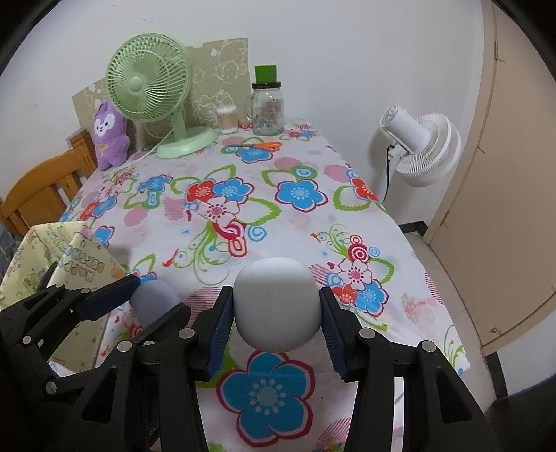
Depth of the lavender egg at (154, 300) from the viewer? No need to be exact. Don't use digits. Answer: Thirteen centimetres.
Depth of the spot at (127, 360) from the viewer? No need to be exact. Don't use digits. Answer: Five centimetres.
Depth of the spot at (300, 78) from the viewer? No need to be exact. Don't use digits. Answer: Fifty-one centimetres.
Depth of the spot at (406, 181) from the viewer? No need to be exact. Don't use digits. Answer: Sixty centimetres.
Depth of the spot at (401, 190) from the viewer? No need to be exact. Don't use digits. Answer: Ninety-two centimetres.
